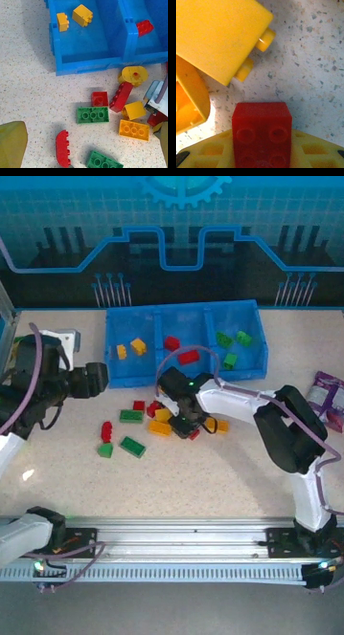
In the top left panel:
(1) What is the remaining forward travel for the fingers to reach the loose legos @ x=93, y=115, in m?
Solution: The loose legos @ x=93, y=115 is 0.217 m ahead.
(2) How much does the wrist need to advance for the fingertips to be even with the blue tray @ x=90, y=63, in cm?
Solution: About 26.2 cm, forward only.
